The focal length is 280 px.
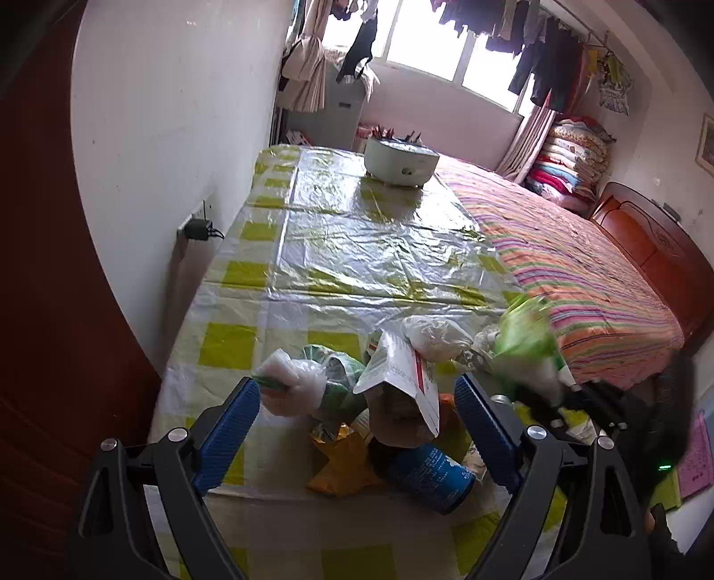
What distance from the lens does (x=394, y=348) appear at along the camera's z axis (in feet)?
0.643

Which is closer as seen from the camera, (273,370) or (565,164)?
(273,370)

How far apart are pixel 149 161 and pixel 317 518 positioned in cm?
58.4

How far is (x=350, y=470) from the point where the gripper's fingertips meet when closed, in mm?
82

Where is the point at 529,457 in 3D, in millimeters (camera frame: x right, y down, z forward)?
(54, 48, 62)

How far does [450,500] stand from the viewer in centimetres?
15.5

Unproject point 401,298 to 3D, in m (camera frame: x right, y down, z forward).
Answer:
(0.061, -0.006, 0.371)

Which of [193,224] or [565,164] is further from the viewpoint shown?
[565,164]

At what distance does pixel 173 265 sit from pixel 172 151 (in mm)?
268

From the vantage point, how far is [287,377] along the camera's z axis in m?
0.176

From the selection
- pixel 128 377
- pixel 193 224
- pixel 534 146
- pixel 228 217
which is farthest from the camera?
pixel 534 146

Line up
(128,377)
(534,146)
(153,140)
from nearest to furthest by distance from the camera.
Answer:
(128,377)
(153,140)
(534,146)

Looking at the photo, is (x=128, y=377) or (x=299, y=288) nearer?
(x=128, y=377)

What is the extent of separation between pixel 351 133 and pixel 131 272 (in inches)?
77.78

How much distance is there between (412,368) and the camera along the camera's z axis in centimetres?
18.9

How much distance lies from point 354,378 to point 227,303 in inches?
7.03

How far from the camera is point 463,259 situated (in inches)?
19.65

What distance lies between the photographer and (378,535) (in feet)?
0.522

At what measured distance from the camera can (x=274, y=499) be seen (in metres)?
0.166

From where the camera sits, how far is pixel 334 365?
215 mm

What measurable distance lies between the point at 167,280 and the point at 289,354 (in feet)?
1.516

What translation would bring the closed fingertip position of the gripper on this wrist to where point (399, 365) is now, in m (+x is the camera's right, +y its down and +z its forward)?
(0.028, 0.006, 0.044)

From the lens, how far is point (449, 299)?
0.395 metres

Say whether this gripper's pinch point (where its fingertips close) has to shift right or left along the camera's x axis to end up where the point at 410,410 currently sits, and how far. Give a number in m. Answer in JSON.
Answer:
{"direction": "right", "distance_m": 0.035}

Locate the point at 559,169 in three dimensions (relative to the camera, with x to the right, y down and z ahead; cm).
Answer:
(199.6, -130.8, 190.0)

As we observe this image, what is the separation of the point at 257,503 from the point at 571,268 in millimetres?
909

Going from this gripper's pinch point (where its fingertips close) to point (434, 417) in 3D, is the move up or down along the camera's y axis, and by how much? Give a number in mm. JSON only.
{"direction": "down", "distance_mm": 41}
